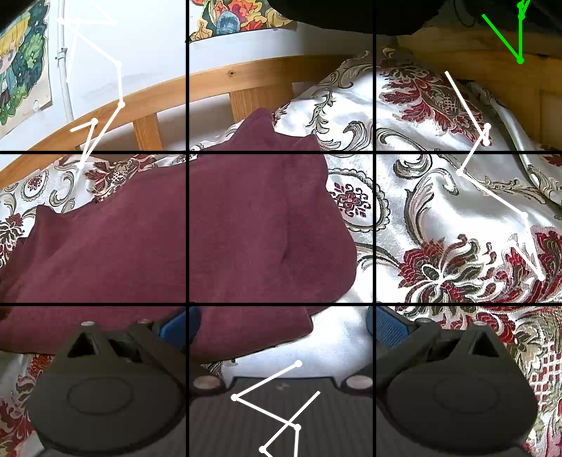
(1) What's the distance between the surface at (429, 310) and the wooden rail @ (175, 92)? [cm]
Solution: About 48.9 cm
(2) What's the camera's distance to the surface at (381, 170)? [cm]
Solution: About 22.7 cm
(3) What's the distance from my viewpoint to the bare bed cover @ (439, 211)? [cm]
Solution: About 16.3 cm
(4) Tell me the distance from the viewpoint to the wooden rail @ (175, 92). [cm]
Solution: About 38.3 cm
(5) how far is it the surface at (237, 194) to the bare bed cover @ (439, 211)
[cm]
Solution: About 15.9 cm
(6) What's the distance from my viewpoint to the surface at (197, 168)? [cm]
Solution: About 26.3 cm
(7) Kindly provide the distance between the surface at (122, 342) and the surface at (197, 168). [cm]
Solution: About 22.7 cm
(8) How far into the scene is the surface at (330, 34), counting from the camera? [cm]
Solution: About 43.5 cm
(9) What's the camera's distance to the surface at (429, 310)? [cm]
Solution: About 12.7 cm
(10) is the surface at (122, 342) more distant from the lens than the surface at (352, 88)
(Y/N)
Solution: N
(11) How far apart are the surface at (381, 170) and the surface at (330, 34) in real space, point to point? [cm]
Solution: About 44.8 cm
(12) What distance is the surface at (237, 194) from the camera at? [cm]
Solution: About 21.3 cm
